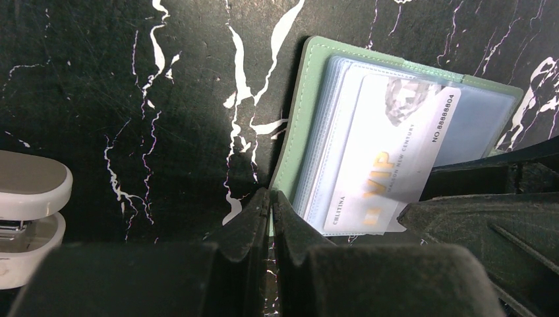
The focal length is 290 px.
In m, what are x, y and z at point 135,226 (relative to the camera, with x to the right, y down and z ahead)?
(-0.064, 0.030, 0.131)

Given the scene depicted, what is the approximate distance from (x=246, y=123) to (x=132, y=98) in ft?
0.16

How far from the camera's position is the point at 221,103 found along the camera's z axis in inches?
4.80

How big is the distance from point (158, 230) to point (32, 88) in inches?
2.97

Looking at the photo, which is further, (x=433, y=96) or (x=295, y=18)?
(x=433, y=96)

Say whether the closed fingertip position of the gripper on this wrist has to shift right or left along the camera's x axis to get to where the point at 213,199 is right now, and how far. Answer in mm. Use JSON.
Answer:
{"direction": "left", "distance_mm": 28}

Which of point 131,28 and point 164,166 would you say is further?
point 164,166

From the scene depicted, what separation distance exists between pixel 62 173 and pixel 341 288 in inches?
4.25

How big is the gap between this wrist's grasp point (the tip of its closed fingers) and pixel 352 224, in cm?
5.0

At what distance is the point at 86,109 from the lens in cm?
10.5

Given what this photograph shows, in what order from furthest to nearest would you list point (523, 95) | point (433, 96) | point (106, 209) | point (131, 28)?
point (523, 95), point (433, 96), point (106, 209), point (131, 28)

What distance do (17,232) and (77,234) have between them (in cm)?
3.1

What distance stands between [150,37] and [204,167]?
57 millimetres

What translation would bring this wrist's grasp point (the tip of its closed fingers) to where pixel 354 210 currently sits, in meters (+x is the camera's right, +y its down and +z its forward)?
(0.046, 0.009, 0.006)

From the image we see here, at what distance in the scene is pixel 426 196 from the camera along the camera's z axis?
0.546ft

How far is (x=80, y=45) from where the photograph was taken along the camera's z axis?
0.10 meters

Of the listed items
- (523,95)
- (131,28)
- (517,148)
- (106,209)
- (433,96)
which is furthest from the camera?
(517,148)

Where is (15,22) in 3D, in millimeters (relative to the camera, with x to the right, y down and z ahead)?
(-81, -43, 88)

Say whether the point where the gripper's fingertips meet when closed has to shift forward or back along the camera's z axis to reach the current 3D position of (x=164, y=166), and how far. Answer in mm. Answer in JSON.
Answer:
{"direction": "back", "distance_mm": 25}

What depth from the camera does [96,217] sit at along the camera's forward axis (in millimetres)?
123

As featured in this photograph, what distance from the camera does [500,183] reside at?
5.87 inches

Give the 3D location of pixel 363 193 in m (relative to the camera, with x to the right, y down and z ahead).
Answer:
(0.048, 0.017, 0.153)

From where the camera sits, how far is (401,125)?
14.3 centimetres

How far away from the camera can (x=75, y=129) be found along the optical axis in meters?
0.11

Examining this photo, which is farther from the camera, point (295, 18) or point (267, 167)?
point (267, 167)

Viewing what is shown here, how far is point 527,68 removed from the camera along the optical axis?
18.5cm
